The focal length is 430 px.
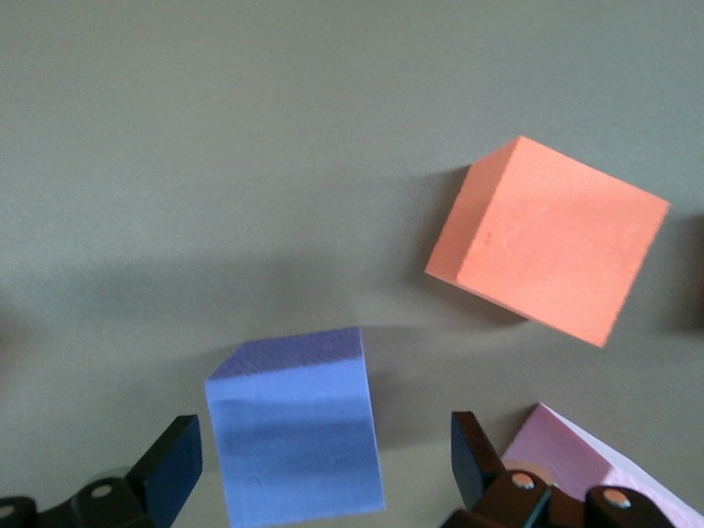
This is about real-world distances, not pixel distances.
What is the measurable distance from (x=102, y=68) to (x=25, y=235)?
0.301ft

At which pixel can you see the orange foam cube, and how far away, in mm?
(547, 253), 157 mm

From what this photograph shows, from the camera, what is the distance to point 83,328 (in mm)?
214

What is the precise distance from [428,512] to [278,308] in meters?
0.133

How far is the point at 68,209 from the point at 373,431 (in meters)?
0.183

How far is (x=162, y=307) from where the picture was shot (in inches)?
8.44

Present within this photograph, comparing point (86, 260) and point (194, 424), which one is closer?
point (194, 424)

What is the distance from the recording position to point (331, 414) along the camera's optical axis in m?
0.159

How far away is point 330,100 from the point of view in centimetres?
21.0

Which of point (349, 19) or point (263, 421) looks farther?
point (349, 19)

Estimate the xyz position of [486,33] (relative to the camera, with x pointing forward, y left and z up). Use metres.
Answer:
(0.210, -0.066, 0.116)

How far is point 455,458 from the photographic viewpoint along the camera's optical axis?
144mm

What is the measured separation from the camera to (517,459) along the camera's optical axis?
212 millimetres

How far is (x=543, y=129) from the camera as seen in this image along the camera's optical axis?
0.213 m

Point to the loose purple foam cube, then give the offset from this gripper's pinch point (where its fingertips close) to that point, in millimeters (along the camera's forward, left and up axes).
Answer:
(294, 435), offset (-5, 12, -4)

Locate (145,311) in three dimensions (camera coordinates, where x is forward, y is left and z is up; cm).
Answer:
(21.4, 10.6, -2.3)

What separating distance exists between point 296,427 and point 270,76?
163 millimetres

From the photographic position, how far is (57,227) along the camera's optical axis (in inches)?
8.32
